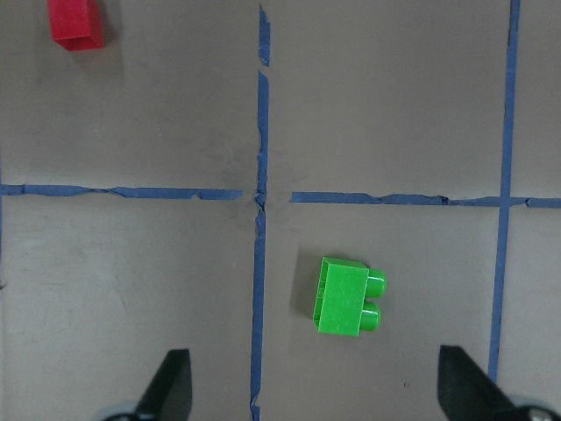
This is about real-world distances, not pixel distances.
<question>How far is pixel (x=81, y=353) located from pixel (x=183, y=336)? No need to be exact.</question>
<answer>About 97 millimeters</answer>
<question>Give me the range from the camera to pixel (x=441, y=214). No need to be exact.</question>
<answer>About 397 millimeters</answer>
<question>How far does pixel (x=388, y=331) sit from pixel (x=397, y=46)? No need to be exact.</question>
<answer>About 273 millimeters</answer>
